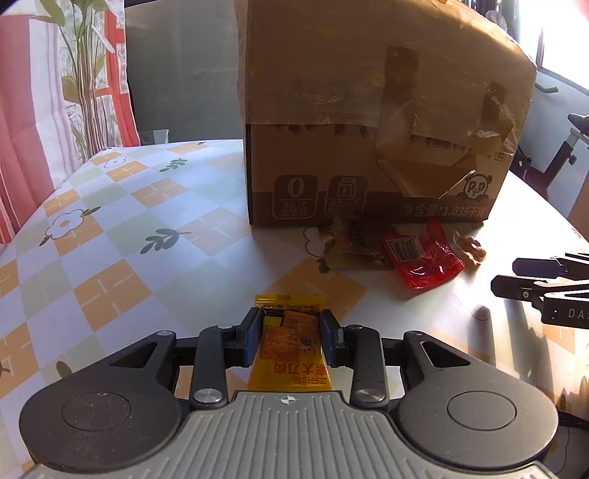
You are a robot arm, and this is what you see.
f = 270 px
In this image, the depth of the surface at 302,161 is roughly 206 millimetres.
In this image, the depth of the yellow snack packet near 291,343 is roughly 139 millimetres.
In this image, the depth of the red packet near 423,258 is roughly 218 millimetres.
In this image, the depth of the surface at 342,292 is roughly 195 millimetres.
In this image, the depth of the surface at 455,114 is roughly 184 millimetres.
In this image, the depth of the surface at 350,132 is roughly 194 millimetres.
